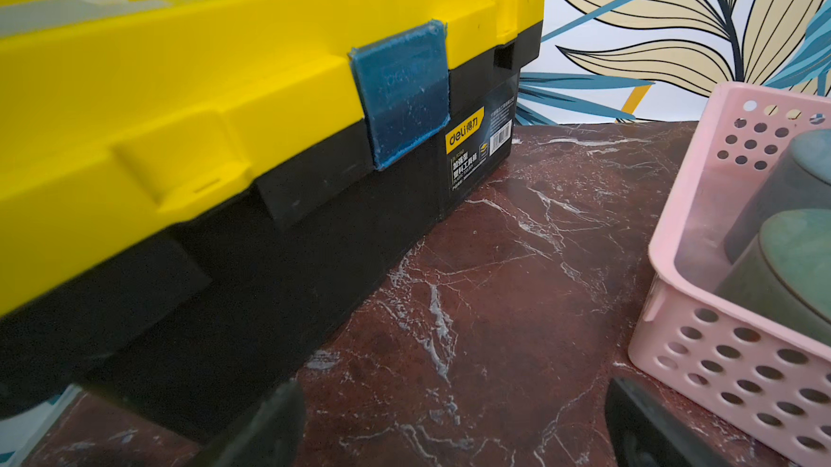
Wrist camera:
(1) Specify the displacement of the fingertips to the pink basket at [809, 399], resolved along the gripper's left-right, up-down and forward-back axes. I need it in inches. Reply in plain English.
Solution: 6.0 inches right, 1.6 inches down and 1.0 inches forward.
